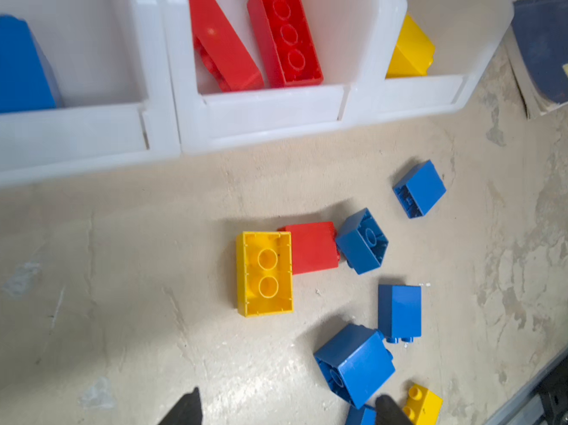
Operator: the yellow brick at 264,248 how wide
In cm, please. Format: JSON
Robot: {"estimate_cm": 3.5}
Operator: Estimate the distance between the camera and the red lego at 278,16. In cm, please. Format: JSON
Robot: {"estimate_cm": 19.0}
Operator: What distance separates the yellow brick at 264,248 from the camera? In cm, please. Format: JSON
Robot: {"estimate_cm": 18.2}
